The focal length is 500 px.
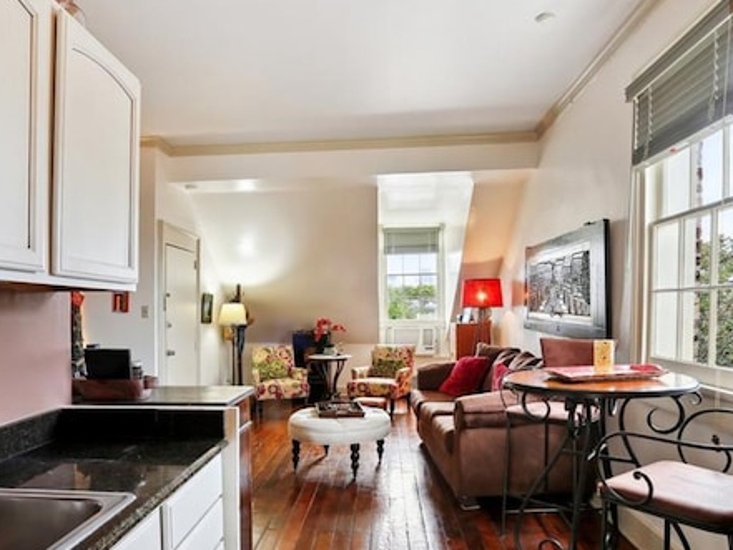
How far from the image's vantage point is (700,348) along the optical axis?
7.44 feet

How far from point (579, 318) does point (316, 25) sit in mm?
2438

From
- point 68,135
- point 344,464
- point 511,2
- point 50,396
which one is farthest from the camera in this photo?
point 344,464

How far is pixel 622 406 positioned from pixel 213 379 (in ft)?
16.7

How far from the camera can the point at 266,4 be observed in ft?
8.31

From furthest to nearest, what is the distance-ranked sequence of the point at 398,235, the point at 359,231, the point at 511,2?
the point at 398,235, the point at 359,231, the point at 511,2

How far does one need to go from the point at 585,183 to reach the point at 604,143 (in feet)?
1.12

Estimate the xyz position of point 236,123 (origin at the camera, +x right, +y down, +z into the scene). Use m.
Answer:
(-1.09, -1.25, 4.17)

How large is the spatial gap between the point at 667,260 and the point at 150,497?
2.55 m

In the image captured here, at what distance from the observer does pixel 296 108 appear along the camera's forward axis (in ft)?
12.7

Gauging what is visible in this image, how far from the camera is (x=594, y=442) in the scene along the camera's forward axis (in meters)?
2.71

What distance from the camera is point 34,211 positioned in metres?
1.21

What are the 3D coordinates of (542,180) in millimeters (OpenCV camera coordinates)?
(1503, -803, 4349)

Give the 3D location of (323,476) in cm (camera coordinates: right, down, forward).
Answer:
(-33, 151, 364)

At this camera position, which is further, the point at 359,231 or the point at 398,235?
the point at 398,235

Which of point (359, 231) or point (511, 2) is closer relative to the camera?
point (511, 2)

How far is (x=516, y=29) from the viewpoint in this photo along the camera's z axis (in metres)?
2.81

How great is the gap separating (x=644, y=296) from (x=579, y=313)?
73cm

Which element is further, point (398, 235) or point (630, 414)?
point (398, 235)

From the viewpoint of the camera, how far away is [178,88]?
3503 millimetres

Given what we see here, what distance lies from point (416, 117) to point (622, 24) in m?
1.61

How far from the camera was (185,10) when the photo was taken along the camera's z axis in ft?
8.46

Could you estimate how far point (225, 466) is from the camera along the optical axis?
175 cm
